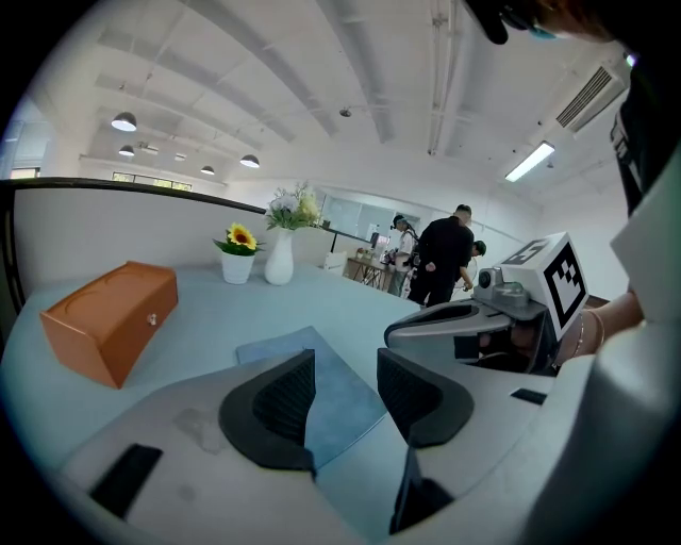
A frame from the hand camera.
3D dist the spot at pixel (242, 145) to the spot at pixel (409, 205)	519 centimeters.
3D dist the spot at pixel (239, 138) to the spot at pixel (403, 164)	448 centimeters.
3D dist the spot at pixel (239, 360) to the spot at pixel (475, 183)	441 centimeters.
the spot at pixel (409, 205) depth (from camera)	342 centimeters.
